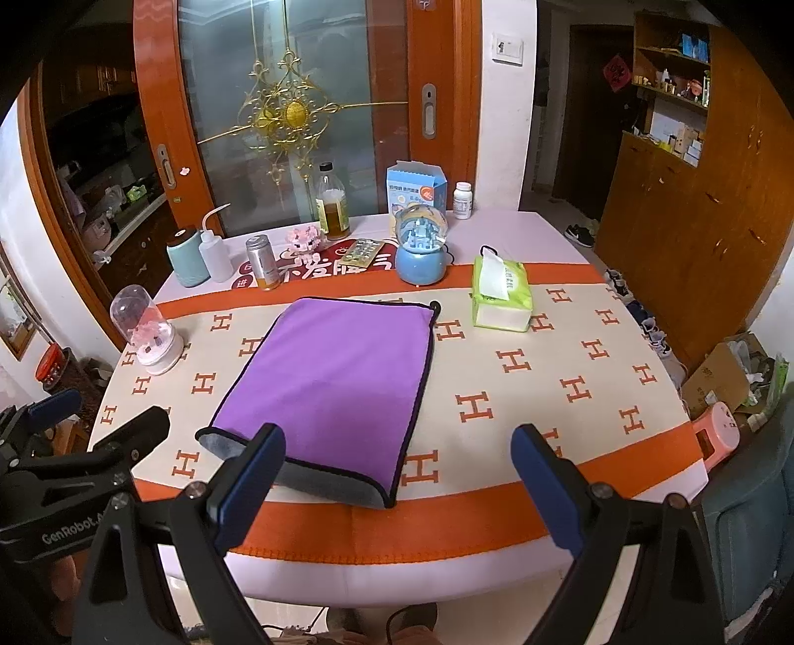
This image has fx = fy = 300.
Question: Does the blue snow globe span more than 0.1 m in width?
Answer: no

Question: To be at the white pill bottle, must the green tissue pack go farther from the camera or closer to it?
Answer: farther

